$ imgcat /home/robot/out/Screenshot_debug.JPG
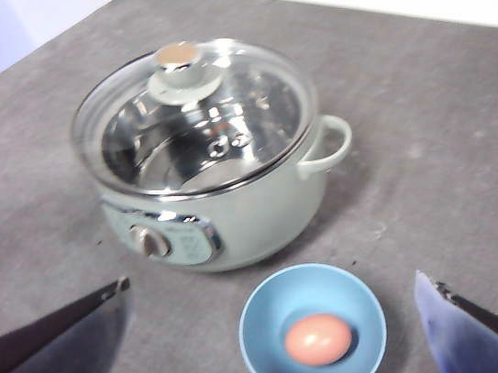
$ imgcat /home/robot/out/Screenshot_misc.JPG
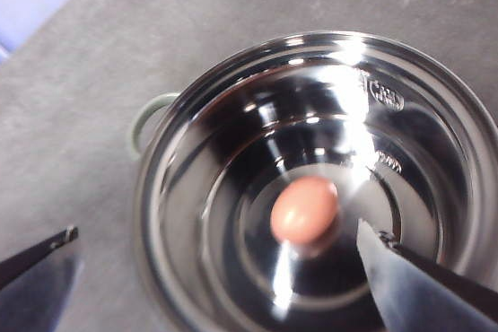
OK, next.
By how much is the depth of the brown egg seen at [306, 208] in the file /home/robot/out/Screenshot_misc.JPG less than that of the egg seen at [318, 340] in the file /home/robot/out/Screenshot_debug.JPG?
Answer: 2.2in
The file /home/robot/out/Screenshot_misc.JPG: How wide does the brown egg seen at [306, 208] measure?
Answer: 1.8in
